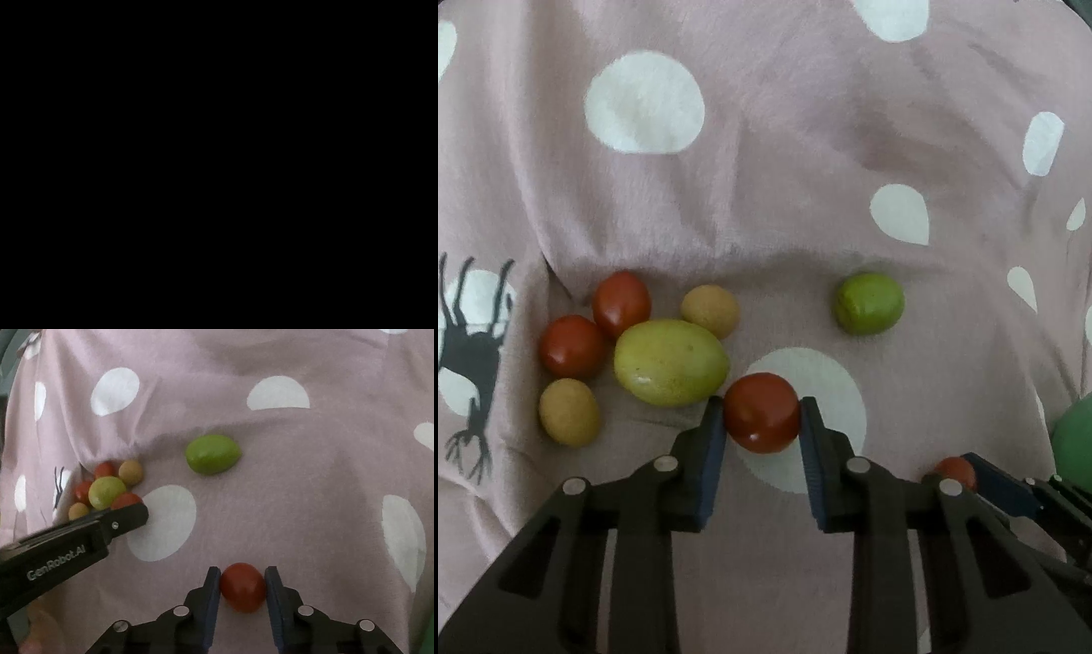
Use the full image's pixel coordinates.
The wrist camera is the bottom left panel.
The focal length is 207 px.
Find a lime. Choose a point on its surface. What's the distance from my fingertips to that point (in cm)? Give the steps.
Where the fingertips would meet: at (245, 576), depth ~ 12.9 cm
Lime: at (213, 454), depth ~ 15.5 cm
Ahead = object depth - fingertip depth = 15.5 - 12.9 = 2.6 cm
Right of the fingertips ~ -2.5 cm
Down from the fingertips ~ -8.7 cm
Total distance = sqrt(ahead**2 + right**2 + down**2) = sqrt(2.6**2 + (-2.5)**2 + (-8.7)**2) = 9.4 cm
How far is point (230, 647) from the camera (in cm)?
11.0
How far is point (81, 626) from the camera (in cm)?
12.3
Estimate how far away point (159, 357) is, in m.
0.17
